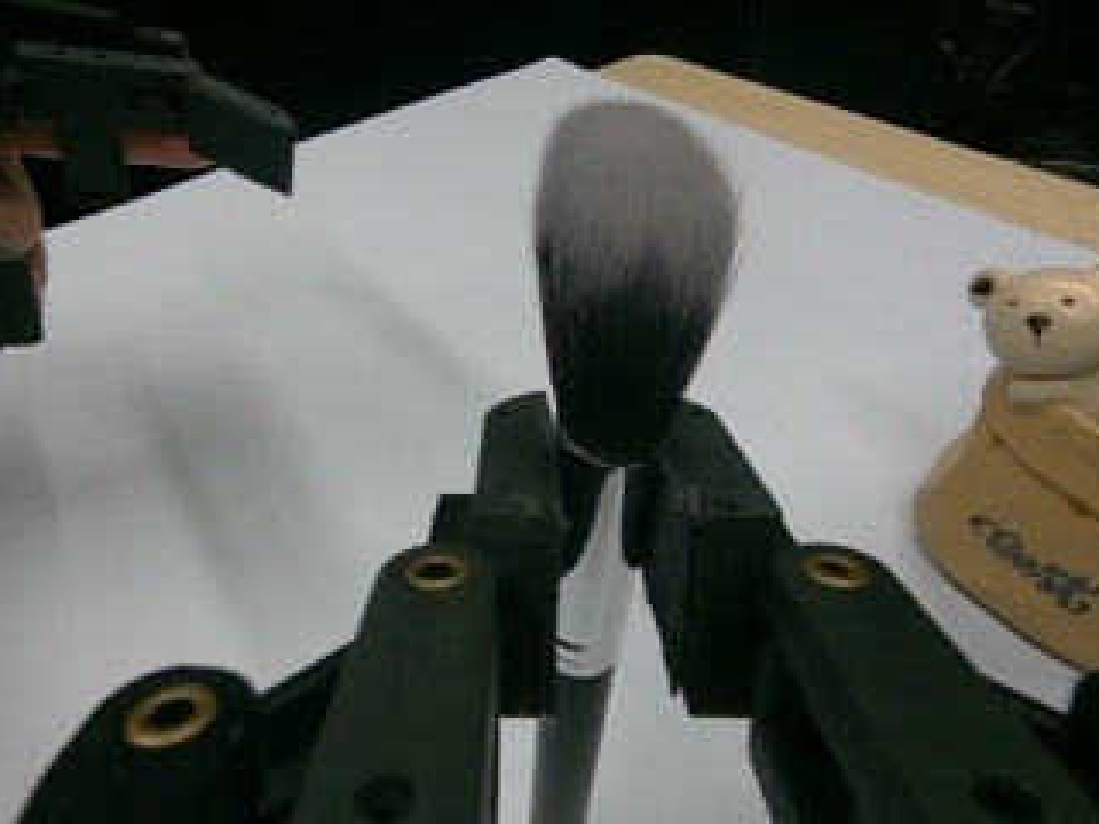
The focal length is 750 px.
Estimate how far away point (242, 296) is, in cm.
39.5
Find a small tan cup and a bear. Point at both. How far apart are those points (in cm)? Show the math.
Small tan cup: at (1086, 523), depth ≈ 17.0 cm
Bear: at (1056, 310), depth ≈ 15.8 cm
Difference across the image ≈ 5.0 cm
Depth difference = 17.0 − 15.8 = 1.2 cm
Distance = √(difference across the image² + depth difference²) = √(5.0² + 1.2²) = 5.1 cm
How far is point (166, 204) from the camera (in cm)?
48.9
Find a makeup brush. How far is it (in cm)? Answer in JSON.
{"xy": [637, 214], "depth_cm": 6.6}
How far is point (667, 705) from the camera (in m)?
0.20
